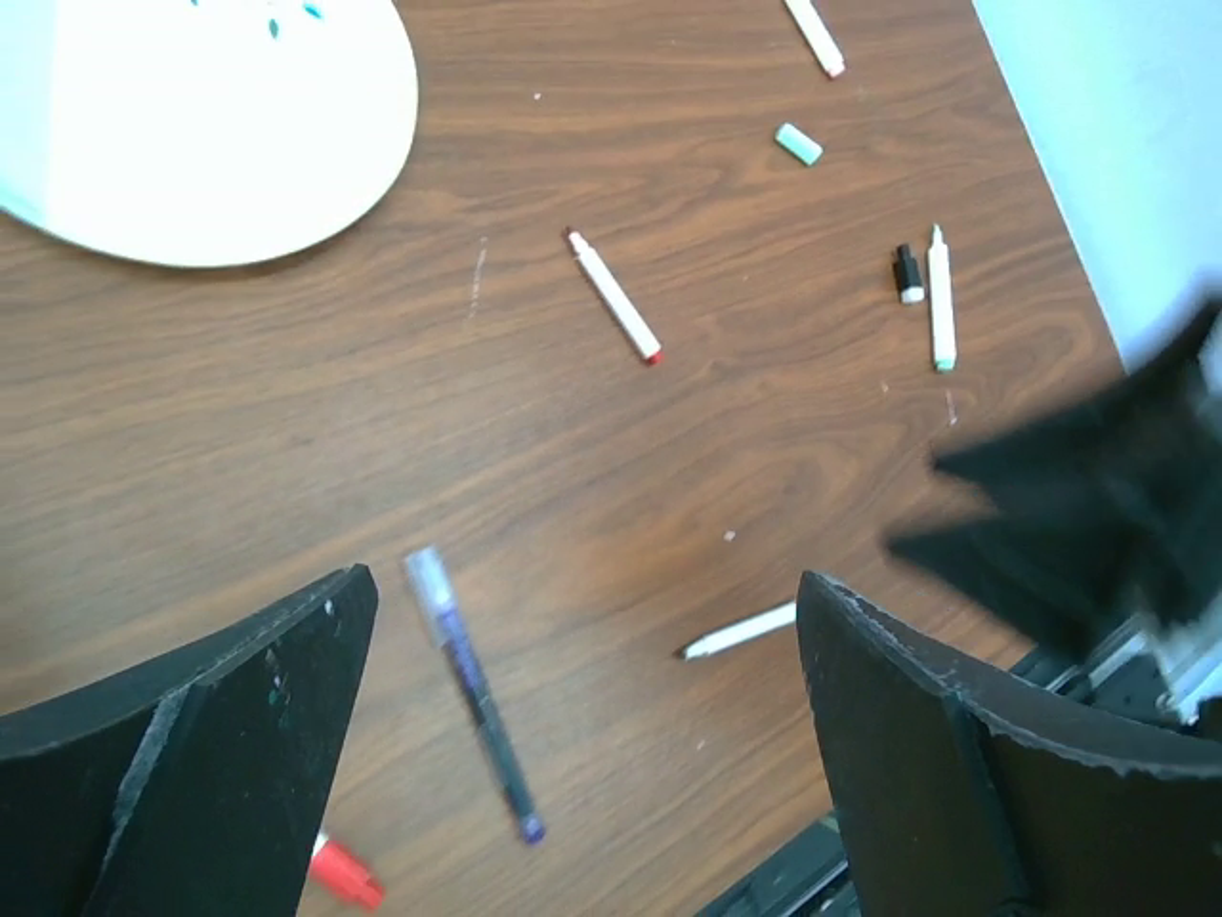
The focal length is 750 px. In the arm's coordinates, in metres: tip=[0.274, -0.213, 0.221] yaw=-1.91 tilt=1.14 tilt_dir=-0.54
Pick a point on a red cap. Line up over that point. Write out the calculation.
Red cap: at (337, 870)
Where the gripper would land: (413, 629)
Gap right in the picture: about -0.025 m
Gap up in the picture: about -0.094 m
Picture right, in the arm's axes = (cos(yaw), sin(yaw)) = (cos(-1.91), sin(-1.91)) = (-0.333, -0.943)
Picture up, in the arm's axes = (-sin(yaw), cos(yaw)) = (0.943, -0.333)
Move = gap right * picture right + gap up * picture up = -0.025 * (-0.333, -0.943) + (-0.094) * (0.943, -0.333) = (-0.080, 0.055) m
New position = tip + move = (0.274, -0.213) + (-0.080, 0.055) = (0.194, -0.158) m
Distance to move = sqrt((-0.080)^2 + 0.055^2) = 0.097 m
Lined up before moving (within 0.02 m)? 0.097 >= 0.02, so no
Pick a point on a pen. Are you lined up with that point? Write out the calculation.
Pen: at (426, 572)
Where the gripper would land: (413, 629)
Gap right in the picture: about 0.003 m
Gap up in the picture: about 0.024 m
Picture right, in the arm's axes = (cos(yaw), sin(yaw)) = (cos(-1.91), sin(-1.91)) = (-0.333, -0.943)
Picture up, in the arm's axes = (-sin(yaw), cos(yaw)) = (0.943, -0.333)
Move = gap right * picture right + gap up * picture up = 0.003 * (-0.333, -0.943) + 0.024 * (0.943, -0.333) = (0.022, -0.011) m
New position = tip + move = (0.274, -0.213) + (0.022, -0.011) = (0.296, -0.224) m
Distance to move = sqrt(0.022^2 + (-0.011)^2) = 0.025 m
Lined up (within 0.02 m)? 0.025 >= 0.02, so no
